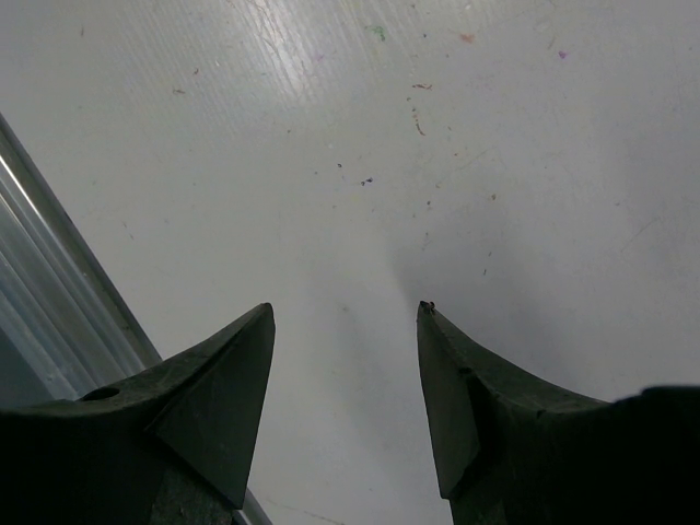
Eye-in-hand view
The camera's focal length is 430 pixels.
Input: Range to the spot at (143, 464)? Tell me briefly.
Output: About 62mm.
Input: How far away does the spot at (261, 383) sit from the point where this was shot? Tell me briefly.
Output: Its depth is about 130mm.
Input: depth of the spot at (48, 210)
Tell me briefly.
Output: About 264mm.
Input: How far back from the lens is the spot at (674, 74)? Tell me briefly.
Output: Roughly 180mm from the viewpoint.
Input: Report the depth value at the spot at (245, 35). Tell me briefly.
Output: Close to 207mm.
